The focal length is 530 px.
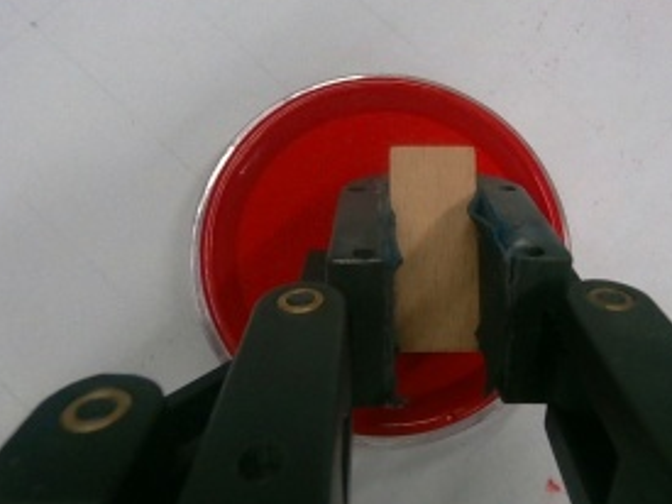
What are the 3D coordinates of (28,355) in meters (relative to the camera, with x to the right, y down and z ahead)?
(-0.064, 0.022, 0.120)

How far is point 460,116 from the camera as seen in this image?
11.5 cm

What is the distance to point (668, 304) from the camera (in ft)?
0.39

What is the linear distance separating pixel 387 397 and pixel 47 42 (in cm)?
11.6

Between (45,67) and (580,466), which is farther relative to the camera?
(45,67)

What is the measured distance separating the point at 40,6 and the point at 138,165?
0.05 m

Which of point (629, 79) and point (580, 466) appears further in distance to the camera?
point (629, 79)

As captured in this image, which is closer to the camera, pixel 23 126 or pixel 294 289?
pixel 294 289

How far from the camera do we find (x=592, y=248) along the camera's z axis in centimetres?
12.3

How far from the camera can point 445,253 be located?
9.6 cm

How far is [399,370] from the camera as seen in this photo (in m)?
0.10

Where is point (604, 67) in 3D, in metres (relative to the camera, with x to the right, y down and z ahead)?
(0.071, -0.049, 0.132)

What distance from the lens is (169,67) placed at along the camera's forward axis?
133mm

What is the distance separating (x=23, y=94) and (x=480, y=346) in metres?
0.12

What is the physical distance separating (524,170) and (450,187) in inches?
1.09

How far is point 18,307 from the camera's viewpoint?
12.2cm

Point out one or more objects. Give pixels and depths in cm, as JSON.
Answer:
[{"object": "red dish", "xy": [287, 172], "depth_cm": 11.4}, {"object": "small wooden block", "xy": [433, 226], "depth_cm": 9.6}]

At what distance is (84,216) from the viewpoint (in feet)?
0.41
